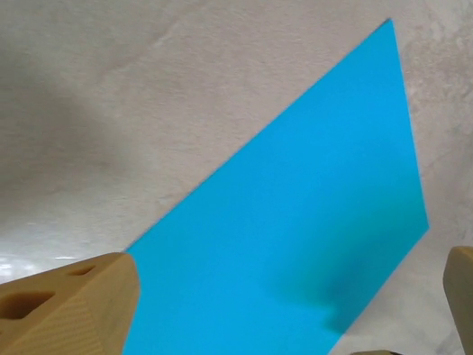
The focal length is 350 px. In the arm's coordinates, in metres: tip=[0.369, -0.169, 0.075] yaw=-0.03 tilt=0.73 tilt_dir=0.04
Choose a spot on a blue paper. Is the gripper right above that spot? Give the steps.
Blue paper: pixel (275, 253)
Going straight down, the gripper lands at: (189, 183)
Error right in the image ~ 0.041 m
Error up in the image ~ -0.057 m
Image right, in the arm's axes = (cos(yaw), sin(yaw)) = (cos(-0.03), sin(-0.03)) = (1.000, -0.030)
Image up, in the arm's axes = (-sin(yaw), cos(yaw)) = (0.030, 1.000)
Move = error right * image right + error up * image up = 0.041 * (1.000, -0.030) + (-0.057) * (0.030, 1.000) = (0.039, -0.058) m
Target = tip + move = (0.369, -0.169) + (0.039, -0.058) = (0.408, -0.227) m
Length of the move = sqrt(0.039**2 + (-0.058)**2) = 0.070 m
Lined up (within 0.02 m)? 0.070 >= 0.02, so no
